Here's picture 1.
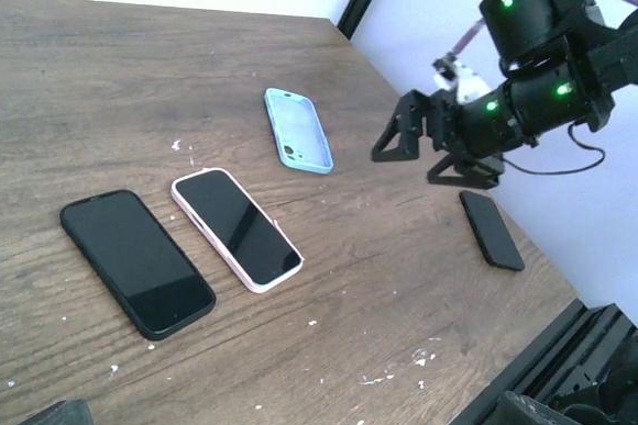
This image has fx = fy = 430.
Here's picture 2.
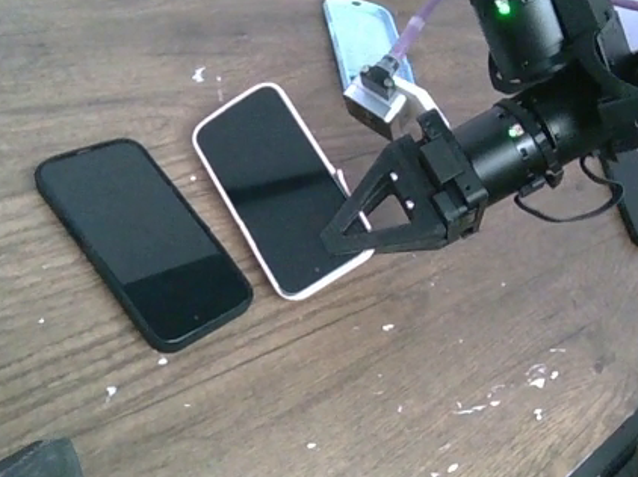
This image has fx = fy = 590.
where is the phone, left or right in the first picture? left
